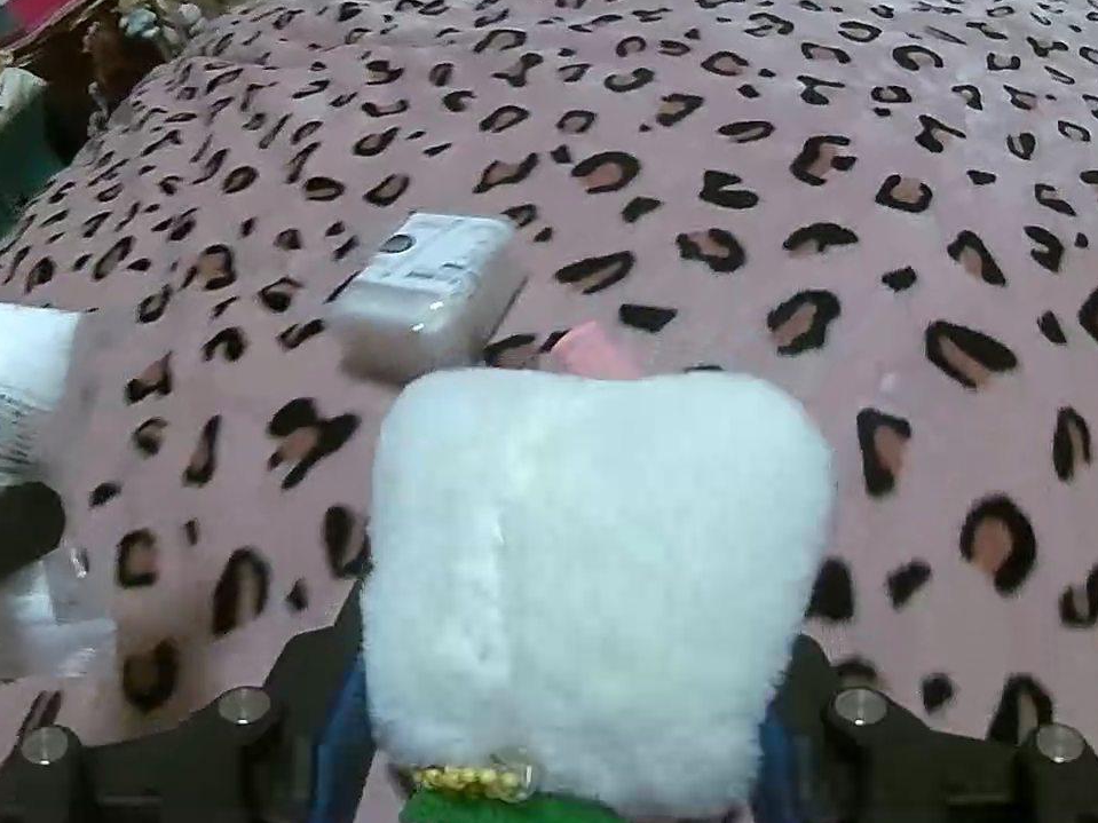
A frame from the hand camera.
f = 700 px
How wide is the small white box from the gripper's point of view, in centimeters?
approx. 9.0 cm

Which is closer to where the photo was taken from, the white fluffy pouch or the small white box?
the white fluffy pouch

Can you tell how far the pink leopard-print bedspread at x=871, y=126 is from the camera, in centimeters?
approx. 35.0 cm

